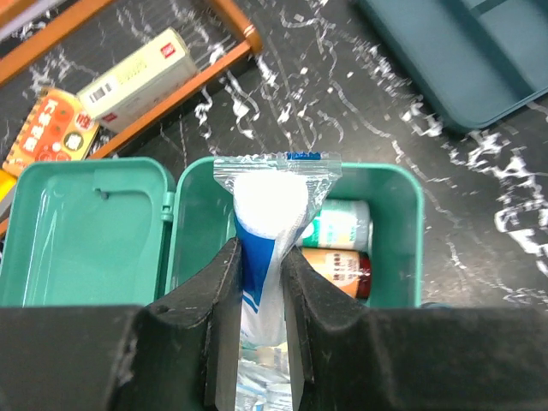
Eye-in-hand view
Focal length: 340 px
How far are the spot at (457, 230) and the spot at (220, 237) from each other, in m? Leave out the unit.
0.225
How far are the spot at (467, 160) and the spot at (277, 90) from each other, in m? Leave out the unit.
0.203
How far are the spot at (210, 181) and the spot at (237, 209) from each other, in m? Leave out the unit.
0.143
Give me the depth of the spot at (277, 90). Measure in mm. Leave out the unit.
359
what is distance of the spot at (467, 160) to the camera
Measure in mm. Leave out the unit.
325
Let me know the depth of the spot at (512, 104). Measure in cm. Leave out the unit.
32.5
